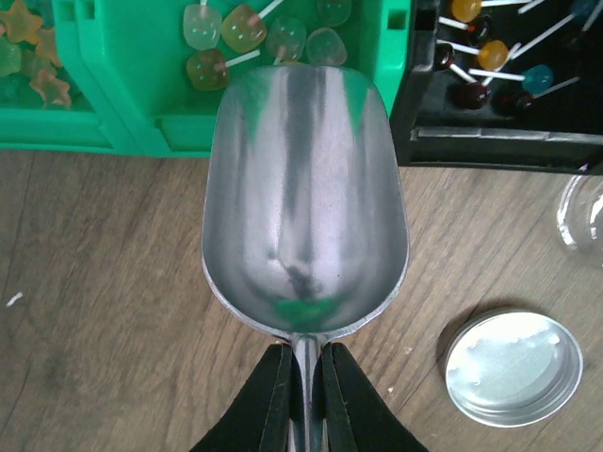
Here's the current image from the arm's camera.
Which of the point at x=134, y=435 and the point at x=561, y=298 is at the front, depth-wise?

The point at x=561, y=298

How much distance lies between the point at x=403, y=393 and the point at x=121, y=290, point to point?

About 212 millimetres

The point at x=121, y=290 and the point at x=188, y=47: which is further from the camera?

The point at x=121, y=290

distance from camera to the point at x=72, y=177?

About 233 millimetres

